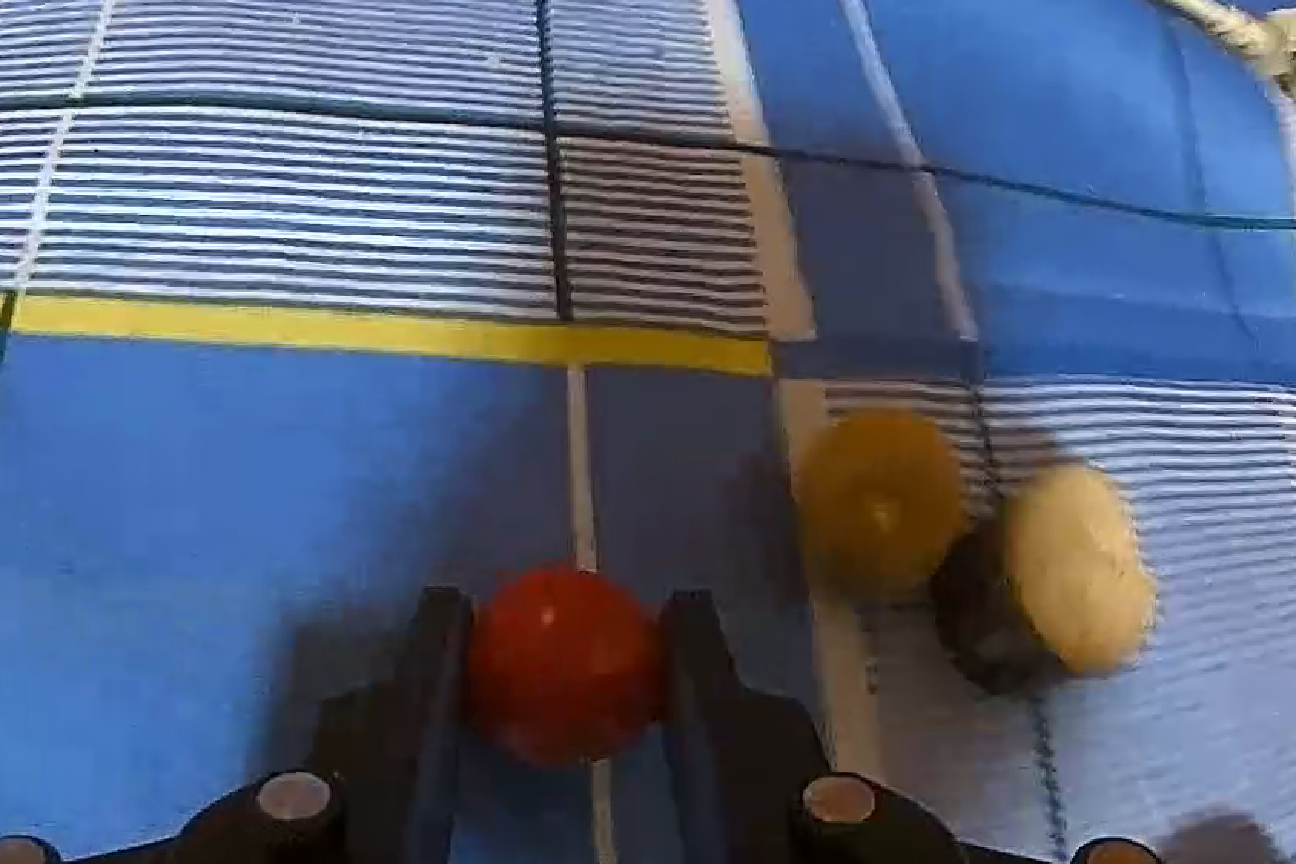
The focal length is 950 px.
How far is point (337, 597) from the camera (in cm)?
12.9
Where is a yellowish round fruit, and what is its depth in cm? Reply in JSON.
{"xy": [879, 501], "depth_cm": 13.2}
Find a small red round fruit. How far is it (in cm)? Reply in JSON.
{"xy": [564, 662], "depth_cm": 10.5}
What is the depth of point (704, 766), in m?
0.08
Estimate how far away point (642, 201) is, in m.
0.17
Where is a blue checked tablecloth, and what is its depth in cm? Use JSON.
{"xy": [292, 497], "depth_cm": 13.5}
